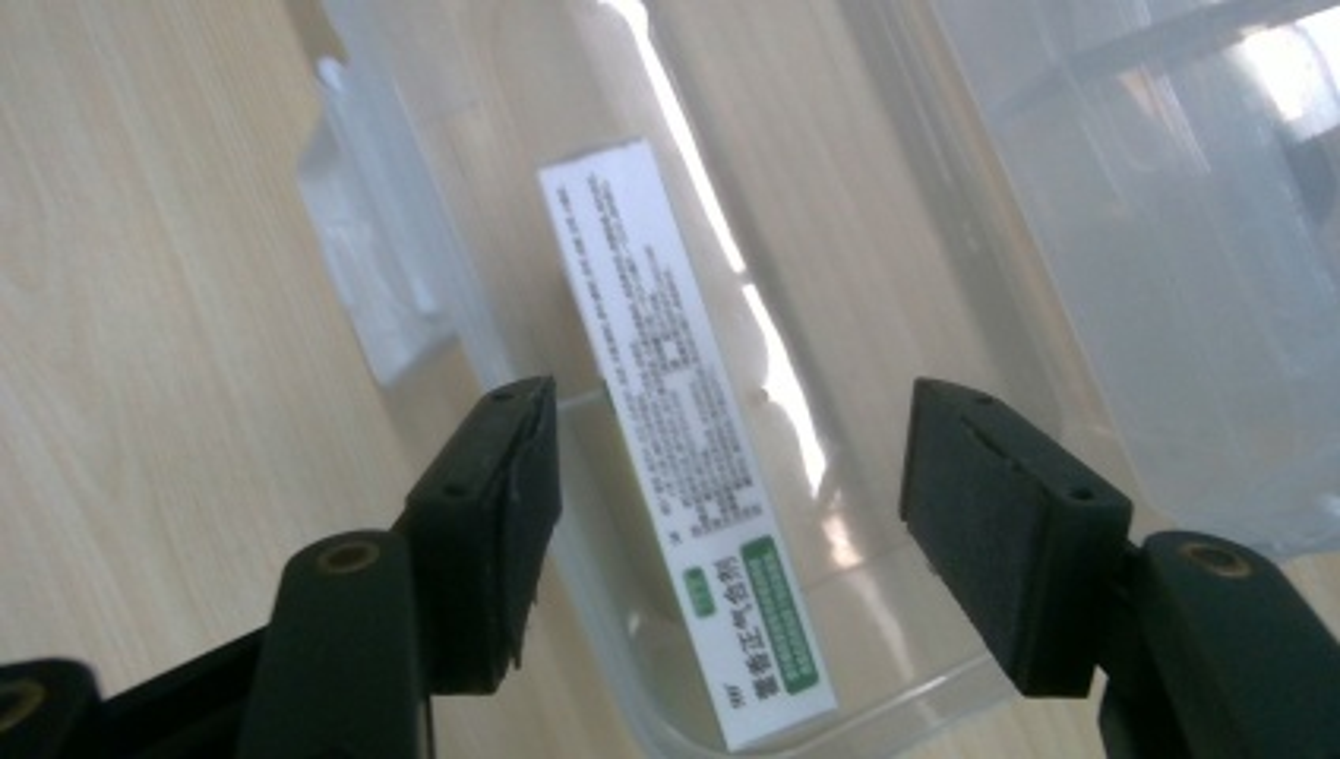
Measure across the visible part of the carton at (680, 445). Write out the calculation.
Actual size: about 2.6 cm
Edges: (632, 462), (740, 425)
Size in pixels = sqrt((740 - 632)^2 + (462 - 425)^2) = 114 px
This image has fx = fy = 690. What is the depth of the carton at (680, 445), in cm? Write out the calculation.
Distance from the camera = focal length * actual size / size in pixels = 690 * 2.6 / 114 = 15.7 cm
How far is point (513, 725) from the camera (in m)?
0.25
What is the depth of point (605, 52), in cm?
25.3
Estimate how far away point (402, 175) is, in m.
0.15
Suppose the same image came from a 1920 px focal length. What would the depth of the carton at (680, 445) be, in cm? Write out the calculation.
Distance from the camera = focal length * actual size / size in pixels = 1920 * 2.6 / 114 = 43.8 cm
